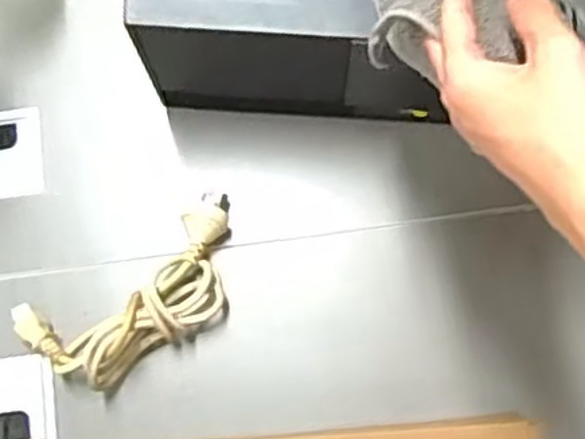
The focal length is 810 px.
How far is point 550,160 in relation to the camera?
14.05 inches

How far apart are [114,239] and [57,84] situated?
149 mm

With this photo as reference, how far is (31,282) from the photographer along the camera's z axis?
27.07 inches

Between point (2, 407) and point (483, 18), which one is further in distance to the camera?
point (2, 407)

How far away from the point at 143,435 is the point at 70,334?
10.5 cm

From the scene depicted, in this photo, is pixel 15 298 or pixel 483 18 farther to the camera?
pixel 15 298

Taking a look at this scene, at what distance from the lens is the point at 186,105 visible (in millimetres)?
710

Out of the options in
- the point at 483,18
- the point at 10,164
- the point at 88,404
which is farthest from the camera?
the point at 10,164

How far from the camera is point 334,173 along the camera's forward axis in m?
0.714

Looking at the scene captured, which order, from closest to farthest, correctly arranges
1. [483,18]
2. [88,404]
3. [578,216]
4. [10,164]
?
[578,216] < [483,18] < [88,404] < [10,164]

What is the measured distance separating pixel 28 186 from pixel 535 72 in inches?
18.89

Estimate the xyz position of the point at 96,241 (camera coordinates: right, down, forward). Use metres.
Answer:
(-0.169, 0.019, 0.700)

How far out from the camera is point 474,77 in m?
0.384

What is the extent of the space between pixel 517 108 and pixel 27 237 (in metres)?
0.471

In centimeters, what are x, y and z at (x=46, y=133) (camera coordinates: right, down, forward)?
(-21.7, -7.5, 71.6)

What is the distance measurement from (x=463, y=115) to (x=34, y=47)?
47.1cm

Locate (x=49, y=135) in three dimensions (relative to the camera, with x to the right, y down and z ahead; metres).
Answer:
(-0.215, -0.074, 0.717)

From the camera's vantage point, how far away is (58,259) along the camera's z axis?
2.282 feet

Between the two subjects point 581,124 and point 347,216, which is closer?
point 581,124

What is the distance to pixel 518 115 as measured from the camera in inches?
14.43

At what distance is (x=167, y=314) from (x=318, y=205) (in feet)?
0.536

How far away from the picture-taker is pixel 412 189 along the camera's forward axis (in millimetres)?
707

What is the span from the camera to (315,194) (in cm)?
71.0
